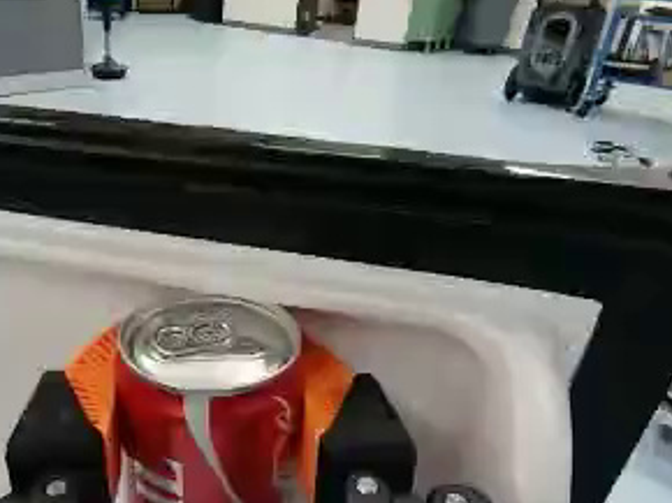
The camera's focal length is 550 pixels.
The z-distance from the camera to the surface at (573, 56) is 4632 millimetres.
Comparing how far the surface at (100, 434) and the surface at (659, 487) are from the camera, the farther is the surface at (659, 487).
The image puts the surface at (334, 397) at a depth of 160 millimetres.
The segment joining the surface at (659, 487) and the surface at (436, 89) has a length of 4446 millimetres.
The surface at (107, 404) sits 142 millimetres from the camera.
The nearer to the camera, of the surface at (490, 221) and the surface at (436, 89), is the surface at (490, 221).
